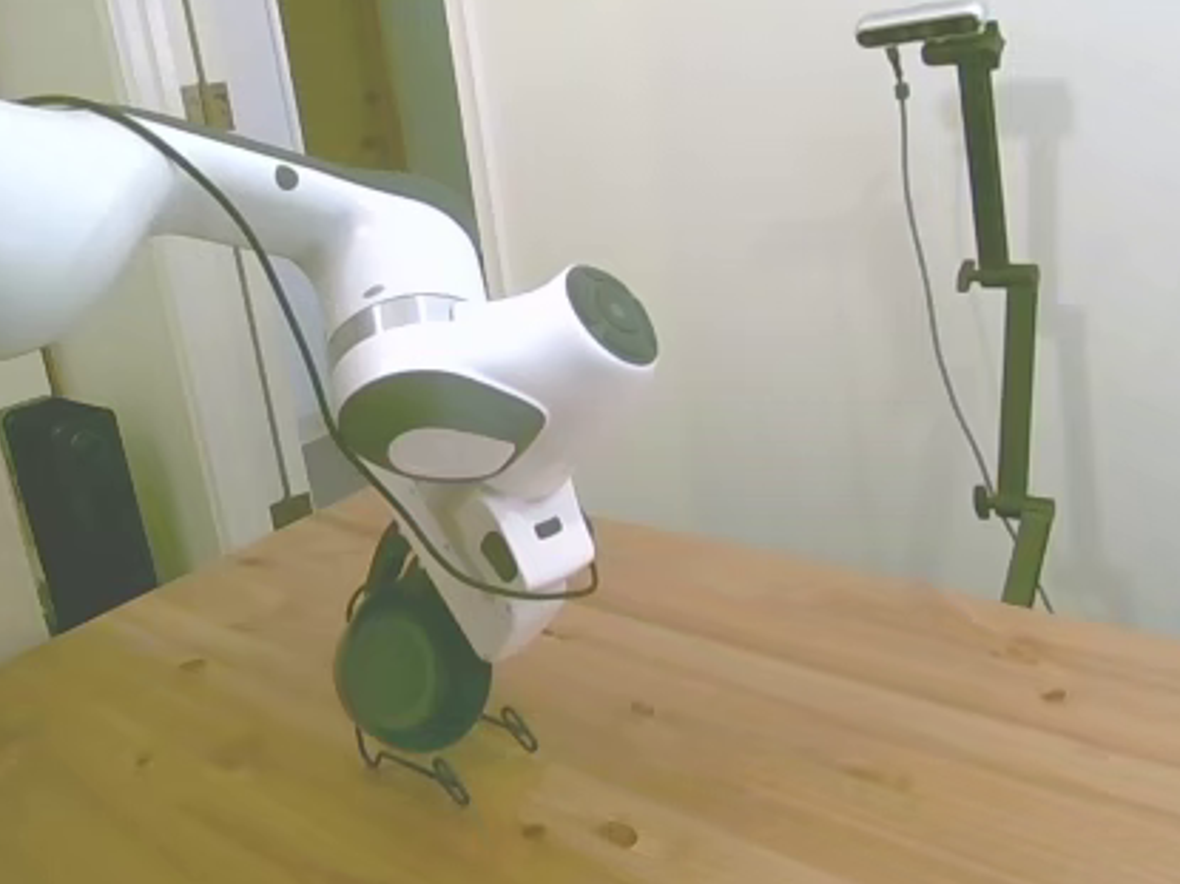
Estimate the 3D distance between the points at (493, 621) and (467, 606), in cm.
2.4
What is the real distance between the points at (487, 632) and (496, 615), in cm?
1.7
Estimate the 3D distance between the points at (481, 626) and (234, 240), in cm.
29.4
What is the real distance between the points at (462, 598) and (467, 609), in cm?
0.8
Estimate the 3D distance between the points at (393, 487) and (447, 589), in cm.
7.9
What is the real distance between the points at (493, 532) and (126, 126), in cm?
30.9
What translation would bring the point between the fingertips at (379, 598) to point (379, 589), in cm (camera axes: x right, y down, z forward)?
0.2, -1.0, -1.5
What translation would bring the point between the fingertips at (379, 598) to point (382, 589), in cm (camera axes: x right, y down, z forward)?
0.6, -1.2, -2.5
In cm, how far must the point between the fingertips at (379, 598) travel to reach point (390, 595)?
3.5
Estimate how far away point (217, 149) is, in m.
0.563
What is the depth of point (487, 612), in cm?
71.9
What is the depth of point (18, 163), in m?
0.436
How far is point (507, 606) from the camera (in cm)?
69.2
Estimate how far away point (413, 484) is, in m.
0.748
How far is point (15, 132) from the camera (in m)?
0.444
